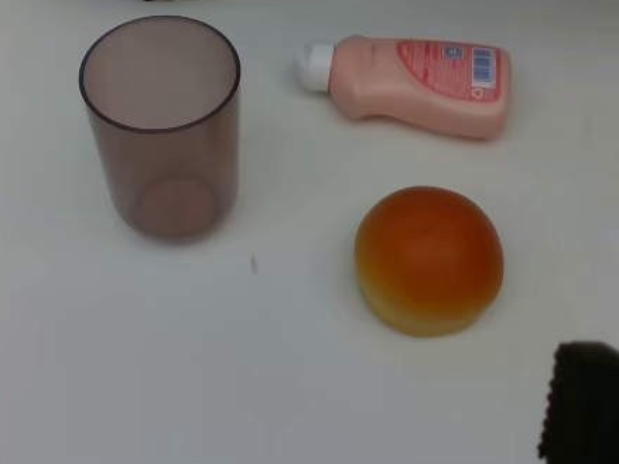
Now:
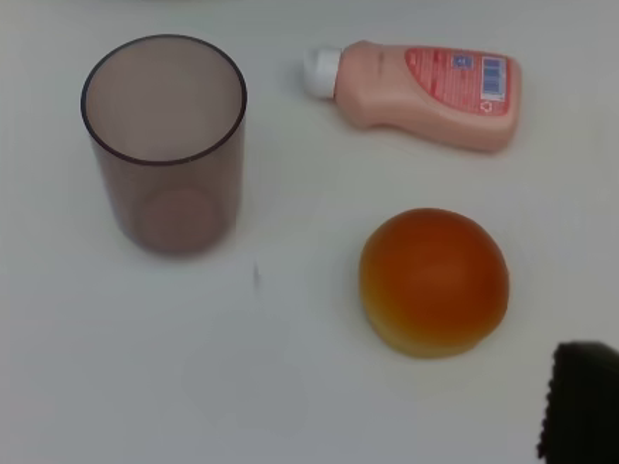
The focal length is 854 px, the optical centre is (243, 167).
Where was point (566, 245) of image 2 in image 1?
[560, 228]
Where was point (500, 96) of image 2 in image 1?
[491, 83]
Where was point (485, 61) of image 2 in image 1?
[475, 51]
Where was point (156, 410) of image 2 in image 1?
[153, 389]
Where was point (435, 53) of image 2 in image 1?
[427, 44]
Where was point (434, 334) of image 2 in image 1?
[429, 307]
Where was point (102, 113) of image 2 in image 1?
[100, 89]
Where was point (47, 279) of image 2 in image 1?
[45, 264]
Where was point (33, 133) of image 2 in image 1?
[33, 127]
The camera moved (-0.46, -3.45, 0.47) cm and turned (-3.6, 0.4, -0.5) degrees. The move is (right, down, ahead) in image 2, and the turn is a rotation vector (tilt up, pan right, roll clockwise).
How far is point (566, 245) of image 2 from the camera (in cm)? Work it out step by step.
Same point in image 1: (560, 228)
Lens distortion: small
Corrected for the turn = (560, 228) rotated by (3.6, -0.4, 0.5) degrees = (552, 177)
Disparity in y = 177 - 245 = -68 px
Pixels from centre = 177 - 167 = 10 px
Depth = (focal length * move down - pixels from centre * move ahead) / disparity = (854 * (-3.45) - 10 * 0.47) / (-68) = (-2946.3 - 4.7) / (-68) = -2951 / (-68) = 43.4 cm
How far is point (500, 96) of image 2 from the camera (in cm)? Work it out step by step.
Same point in image 1: (491, 83)
Lens distortion: small
Corrected for the turn = (491, 83) rotated by (3.6, -0.4, 0.5) degrees = (487, 31)
Disparity in y = 31 - 96 = -65 px
Pixels from centre = 31 - 167 = -136 px
Depth = (focal length * move down - pixels from centre * move ahead) / disparity = (854 * (-3.45) - (-136) * 0.47) / (-65) = (-2946.3 - (-63.92)) / (-65) = -2882.38 / (-65) = 44.3 cm
